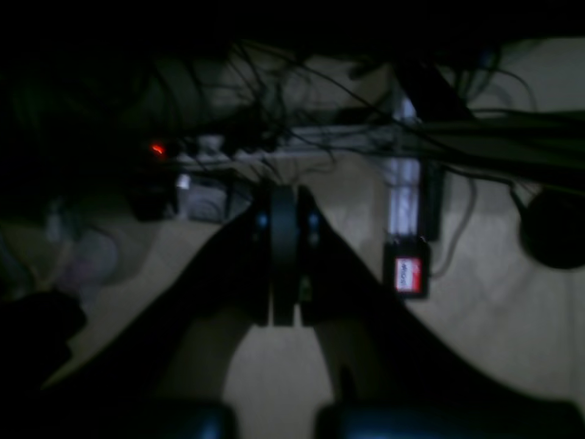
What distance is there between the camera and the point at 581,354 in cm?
74.6

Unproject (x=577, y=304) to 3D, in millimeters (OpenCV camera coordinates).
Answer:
(610, 183, 723)

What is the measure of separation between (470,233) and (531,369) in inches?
14.29

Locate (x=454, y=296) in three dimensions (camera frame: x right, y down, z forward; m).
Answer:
(0.355, 0.168, 0.736)

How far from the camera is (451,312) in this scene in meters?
0.74

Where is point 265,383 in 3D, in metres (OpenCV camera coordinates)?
(-0.048, 0.290, 0.581)

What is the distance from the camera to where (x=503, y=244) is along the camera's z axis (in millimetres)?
704

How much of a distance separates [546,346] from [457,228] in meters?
0.35

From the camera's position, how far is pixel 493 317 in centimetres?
74.1

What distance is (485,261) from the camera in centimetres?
71.5

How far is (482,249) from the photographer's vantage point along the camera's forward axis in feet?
2.33

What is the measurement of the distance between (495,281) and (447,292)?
0.10 m

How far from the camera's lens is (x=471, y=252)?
2.334ft

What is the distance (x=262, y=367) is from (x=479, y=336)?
1.657 feet

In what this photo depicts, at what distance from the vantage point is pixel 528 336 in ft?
2.45

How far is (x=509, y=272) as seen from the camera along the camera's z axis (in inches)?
28.22
